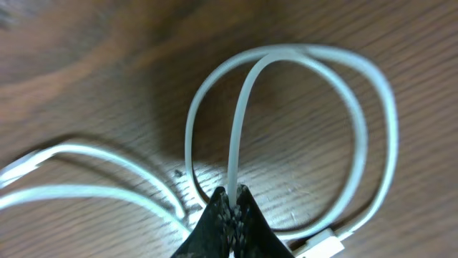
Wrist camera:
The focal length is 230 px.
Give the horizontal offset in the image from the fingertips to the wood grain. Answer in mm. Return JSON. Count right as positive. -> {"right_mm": -50}
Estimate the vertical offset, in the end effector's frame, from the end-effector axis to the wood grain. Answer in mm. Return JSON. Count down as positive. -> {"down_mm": -56}
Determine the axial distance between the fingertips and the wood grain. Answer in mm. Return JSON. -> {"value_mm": 30}
